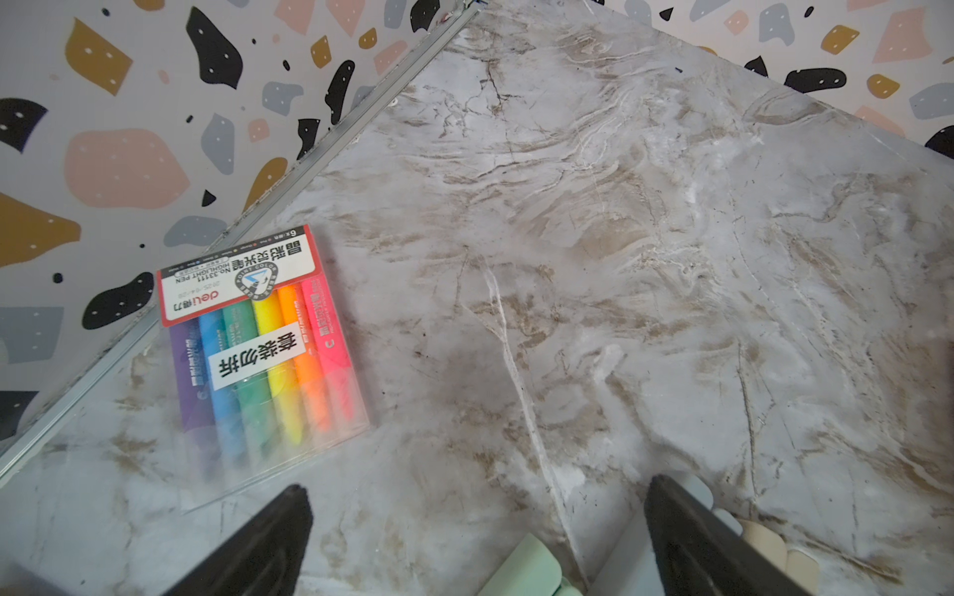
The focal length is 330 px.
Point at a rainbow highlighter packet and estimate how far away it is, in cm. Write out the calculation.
Position in the image: (258, 351)
Edge pixels: (211, 253), (278, 469)
Size in the image = sqrt((278 - 211)**2 + (469 - 253)**2) = 226 px
Actual size ~ 13.4 cm
Depth = focal length * actual size / size in the image = 330 * 13.4 / 226 = 19.6 cm
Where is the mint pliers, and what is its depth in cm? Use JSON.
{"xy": [521, 567], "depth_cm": 15.4}
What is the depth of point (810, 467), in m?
0.201
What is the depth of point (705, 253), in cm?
25.4
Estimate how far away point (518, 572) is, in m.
0.154
